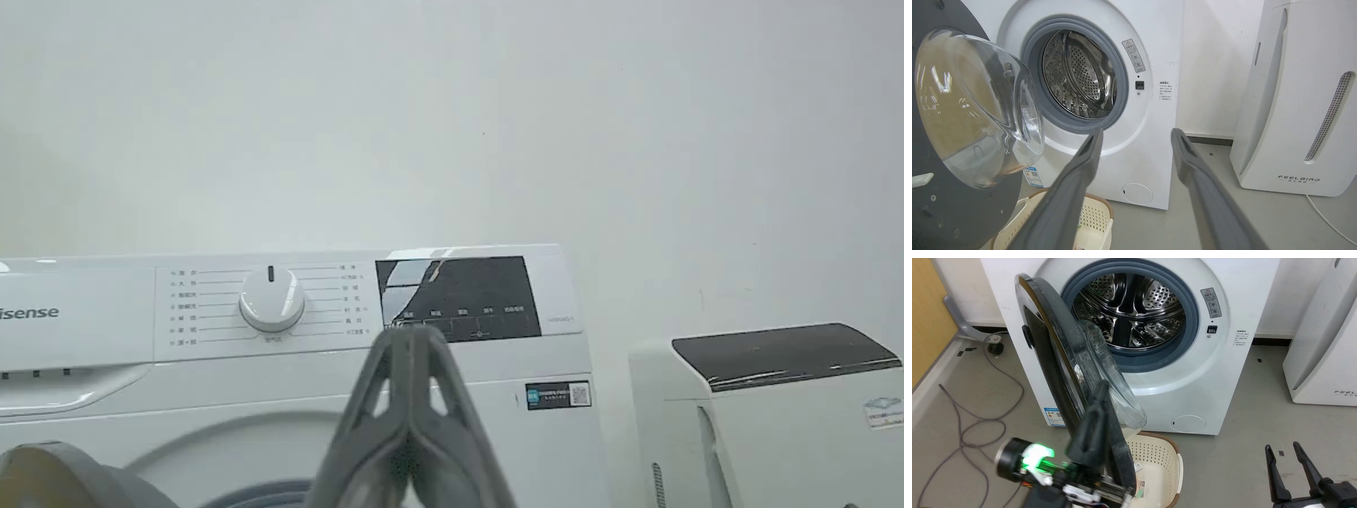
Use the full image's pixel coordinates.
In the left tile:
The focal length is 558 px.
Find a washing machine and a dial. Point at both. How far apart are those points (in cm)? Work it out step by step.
Washing machine: at (27, 343), depth ≈ 43.7 cm
Dial: at (271, 298), depth ≈ 47.2 cm
Difference across the image ≈ 18.9 cm
Depth difference = 47.2 - 43.7 = 3.5 cm
Distance = √(difference across the image² + depth difference²) = √(18.9² + 3.5²) = 19.2 cm
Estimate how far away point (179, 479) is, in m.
0.453
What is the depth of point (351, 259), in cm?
52.1
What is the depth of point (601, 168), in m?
1.079
